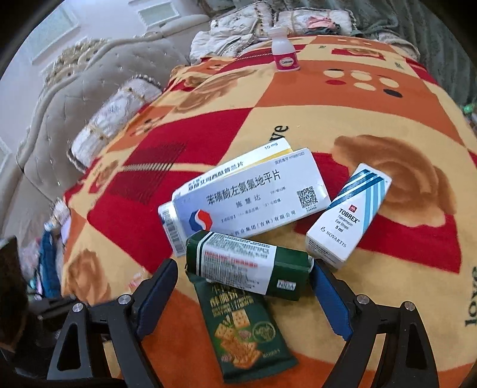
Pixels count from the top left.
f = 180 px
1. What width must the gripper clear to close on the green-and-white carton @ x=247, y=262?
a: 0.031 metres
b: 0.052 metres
a
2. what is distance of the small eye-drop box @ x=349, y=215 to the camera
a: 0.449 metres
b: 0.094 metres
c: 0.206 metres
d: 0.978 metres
b
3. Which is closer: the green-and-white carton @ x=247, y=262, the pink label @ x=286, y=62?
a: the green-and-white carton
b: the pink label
a
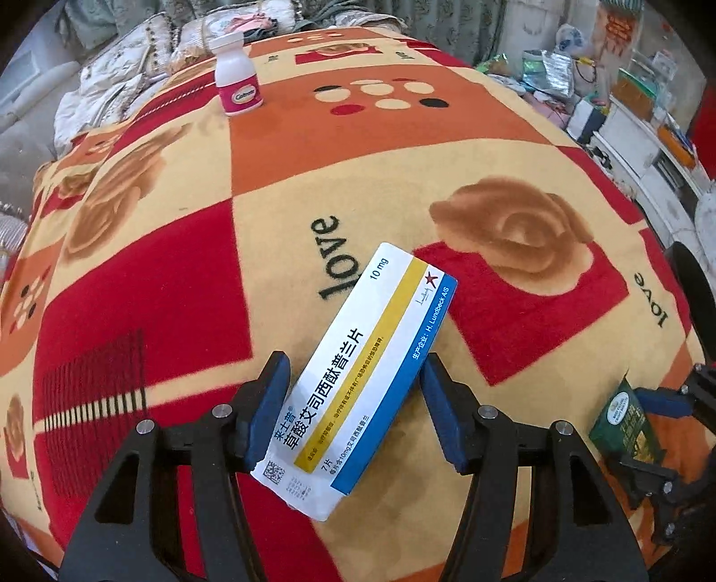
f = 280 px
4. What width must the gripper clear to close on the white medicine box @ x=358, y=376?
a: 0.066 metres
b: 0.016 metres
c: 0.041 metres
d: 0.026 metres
c
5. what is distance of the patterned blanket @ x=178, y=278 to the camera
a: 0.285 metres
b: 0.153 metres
b
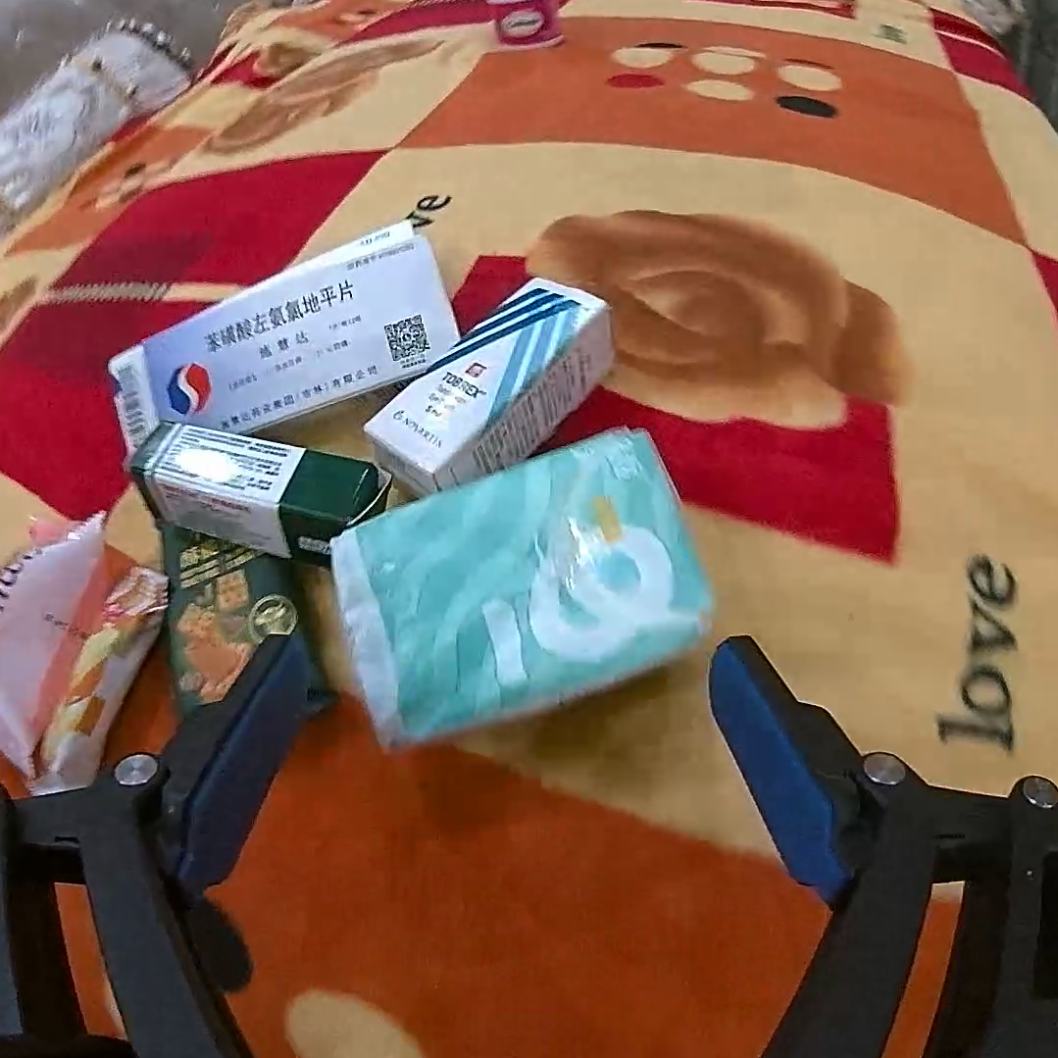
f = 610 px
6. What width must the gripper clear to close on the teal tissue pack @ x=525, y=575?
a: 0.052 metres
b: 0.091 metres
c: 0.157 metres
a
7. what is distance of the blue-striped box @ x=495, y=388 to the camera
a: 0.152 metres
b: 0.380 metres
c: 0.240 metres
a
